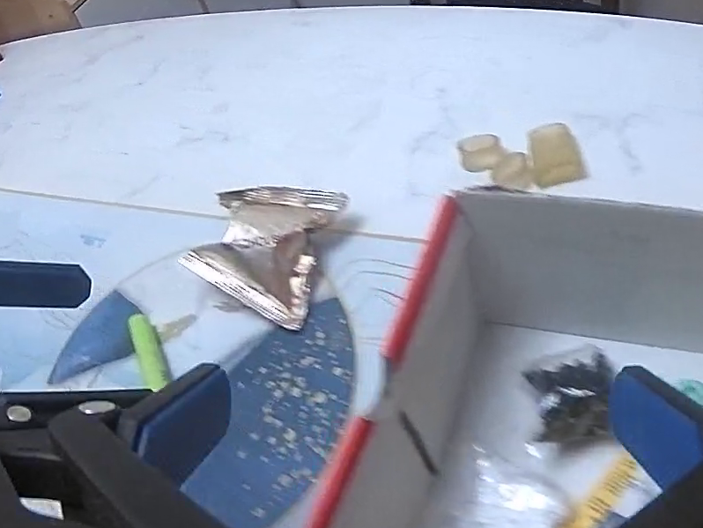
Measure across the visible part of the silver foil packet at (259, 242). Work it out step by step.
True size ≈ 8.2 cm
Edge pixels: (238, 300), (280, 187)
Size in pixels = √((280 − 238)² + (300 − 187)²) = 121 px
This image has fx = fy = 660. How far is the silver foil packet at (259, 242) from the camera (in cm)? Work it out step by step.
Depth = focal length × true size / size in pixels = 660 × 8.2 / 121 = 44.7 cm
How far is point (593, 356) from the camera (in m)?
0.34
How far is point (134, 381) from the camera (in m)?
0.41
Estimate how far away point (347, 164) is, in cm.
51.1
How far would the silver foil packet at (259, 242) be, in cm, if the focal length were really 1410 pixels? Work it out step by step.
Depth = focal length × true size / size in pixels = 1410 × 8.2 / 121 = 95.6 cm
